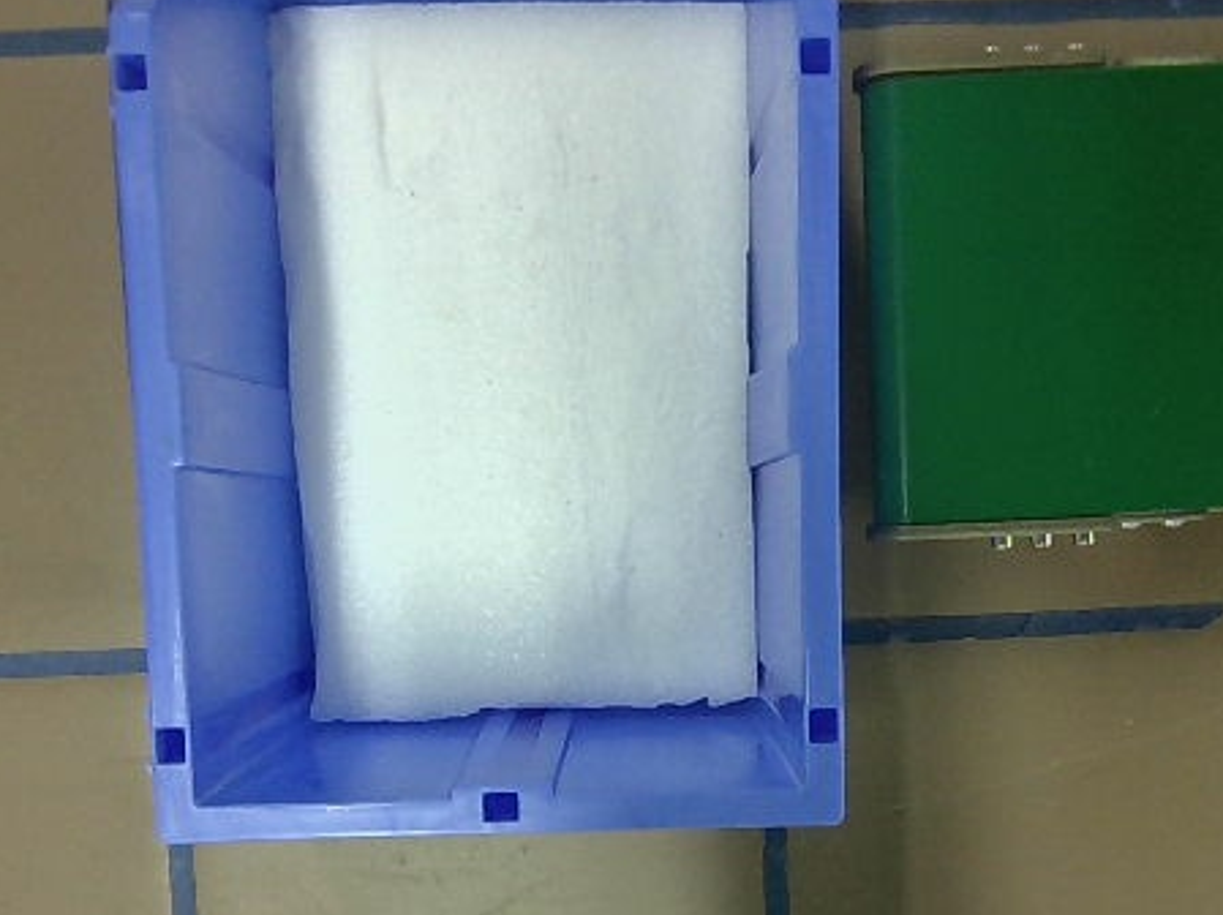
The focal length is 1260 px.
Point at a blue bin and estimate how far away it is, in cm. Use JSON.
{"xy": [246, 772], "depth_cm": 40.3}
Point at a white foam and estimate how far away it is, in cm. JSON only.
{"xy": [513, 181], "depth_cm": 45.9}
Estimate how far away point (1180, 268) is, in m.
0.427
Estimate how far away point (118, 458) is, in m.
0.497
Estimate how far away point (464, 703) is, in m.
0.473
